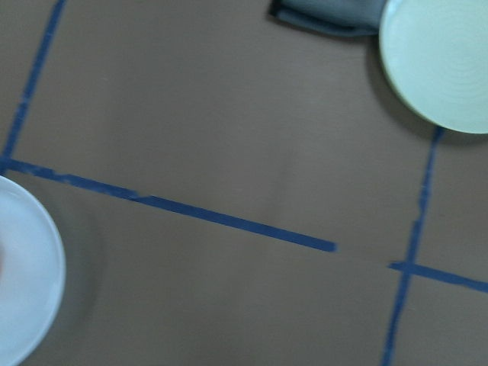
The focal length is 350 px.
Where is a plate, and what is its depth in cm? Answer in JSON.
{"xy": [33, 272], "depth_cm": 31.9}
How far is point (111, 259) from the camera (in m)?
0.33
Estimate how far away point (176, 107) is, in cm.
34.5
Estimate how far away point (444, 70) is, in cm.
35.8
